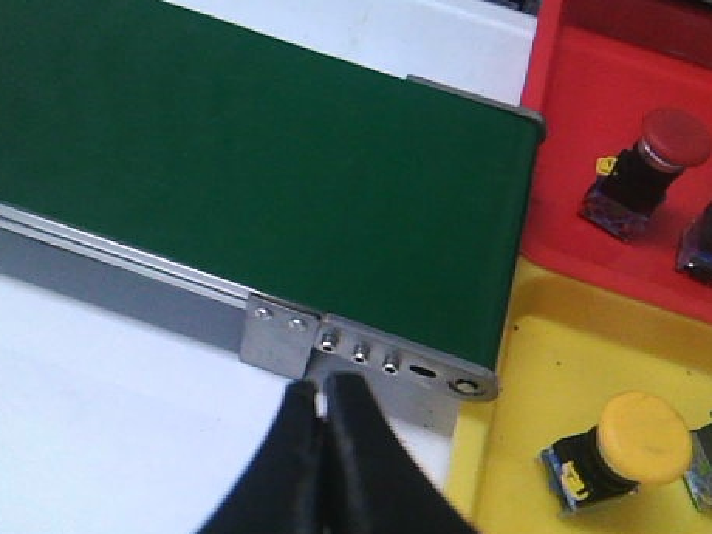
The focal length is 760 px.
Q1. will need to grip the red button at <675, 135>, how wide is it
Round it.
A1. Roughly 4 centimeters

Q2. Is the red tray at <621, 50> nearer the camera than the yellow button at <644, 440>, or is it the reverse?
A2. The yellow button

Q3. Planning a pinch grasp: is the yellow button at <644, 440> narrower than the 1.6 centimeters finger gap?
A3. No

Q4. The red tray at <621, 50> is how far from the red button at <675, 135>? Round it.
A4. Roughly 17 centimeters

